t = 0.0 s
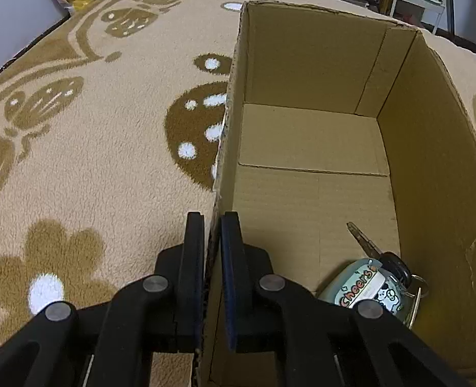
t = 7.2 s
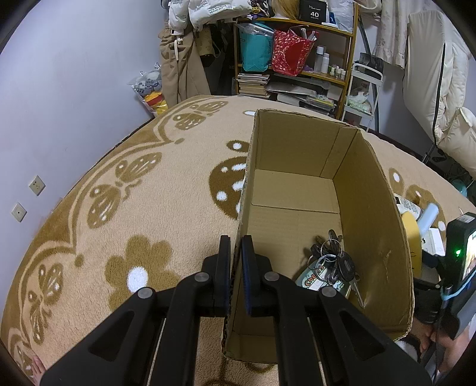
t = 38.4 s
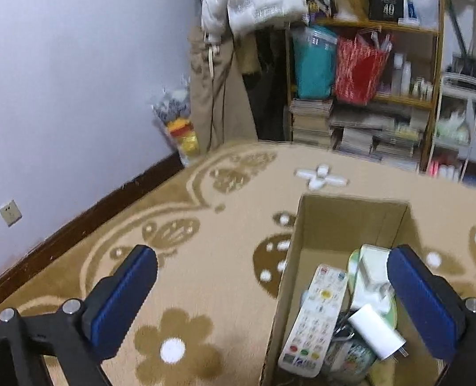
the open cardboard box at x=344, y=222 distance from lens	34.4 cm
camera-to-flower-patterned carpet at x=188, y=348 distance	28.9 cm
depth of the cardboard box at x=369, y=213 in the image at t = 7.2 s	16.5 cm
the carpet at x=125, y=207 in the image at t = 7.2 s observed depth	25.7 cm
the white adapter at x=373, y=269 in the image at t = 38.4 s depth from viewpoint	30.9 cm
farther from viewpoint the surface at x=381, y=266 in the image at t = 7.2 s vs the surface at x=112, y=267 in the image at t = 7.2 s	the surface at x=112, y=267 in the image at t = 7.2 s
